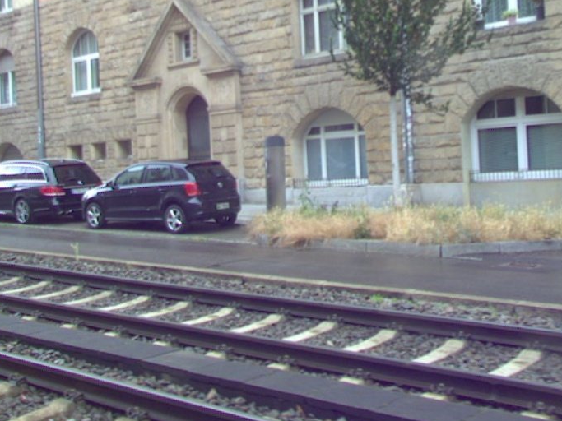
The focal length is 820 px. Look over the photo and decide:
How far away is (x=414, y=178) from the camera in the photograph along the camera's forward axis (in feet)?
58.5

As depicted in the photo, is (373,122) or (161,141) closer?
(373,122)

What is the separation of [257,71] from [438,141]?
5440mm

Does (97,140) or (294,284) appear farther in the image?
(97,140)

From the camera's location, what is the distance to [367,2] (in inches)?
537

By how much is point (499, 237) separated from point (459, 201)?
4783 millimetres

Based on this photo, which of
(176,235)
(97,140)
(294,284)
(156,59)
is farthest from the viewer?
(97,140)

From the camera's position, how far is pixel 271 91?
2032cm

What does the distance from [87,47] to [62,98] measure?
5.86 ft

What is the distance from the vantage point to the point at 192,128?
23345mm

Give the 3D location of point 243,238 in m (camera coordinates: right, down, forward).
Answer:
(-0.72, 0.52, 15.64)

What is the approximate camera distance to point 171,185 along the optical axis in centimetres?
1639

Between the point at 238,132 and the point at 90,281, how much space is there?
11.2 metres

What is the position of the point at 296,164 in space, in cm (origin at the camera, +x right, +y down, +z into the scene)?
(39, -110, 2023)

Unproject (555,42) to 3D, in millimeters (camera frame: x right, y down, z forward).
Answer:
(5238, -3136, 15660)

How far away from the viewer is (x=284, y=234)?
14140 mm

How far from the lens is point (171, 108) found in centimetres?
2276

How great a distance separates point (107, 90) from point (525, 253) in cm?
1550

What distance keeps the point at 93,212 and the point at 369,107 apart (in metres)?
6.53

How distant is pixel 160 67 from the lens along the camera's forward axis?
2275cm

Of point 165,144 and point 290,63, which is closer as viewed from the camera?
point 290,63

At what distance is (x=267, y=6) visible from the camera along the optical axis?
20.2 metres

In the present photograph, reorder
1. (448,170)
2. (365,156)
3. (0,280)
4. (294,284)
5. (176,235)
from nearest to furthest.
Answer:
(294,284), (0,280), (176,235), (448,170), (365,156)
